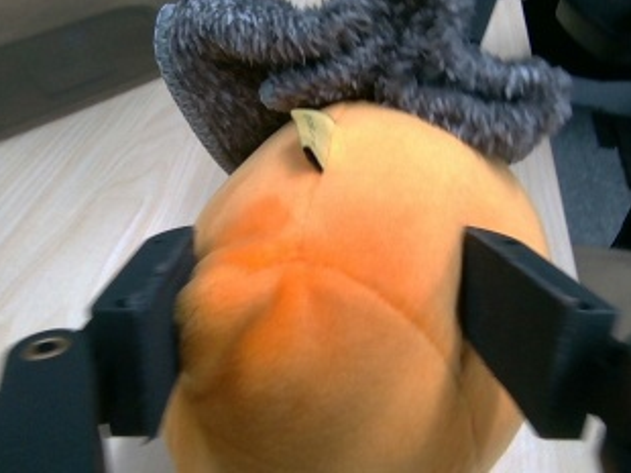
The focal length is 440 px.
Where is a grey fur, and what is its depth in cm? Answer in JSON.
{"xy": [261, 58], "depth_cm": 11.9}
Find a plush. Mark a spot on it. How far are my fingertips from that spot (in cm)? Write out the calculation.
Where the fingertips would meet: at (329, 253), depth ≈ 11.2 cm
Plush: at (338, 382), depth ≈ 7.6 cm
Forward = object depth − fingertip depth = 7.6 − 11.2 = -3.6 cm
Right of the fingertips ≈ -0.2 cm
Down from the fingertips ≈ 2.0 cm
Distance = √(forward² + right² + down²) = √((-3.6)² + (-0.2)² + 2.0²) = 4.1 cm
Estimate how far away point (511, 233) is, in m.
0.099
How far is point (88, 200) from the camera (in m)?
0.247
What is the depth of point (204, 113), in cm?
13.9
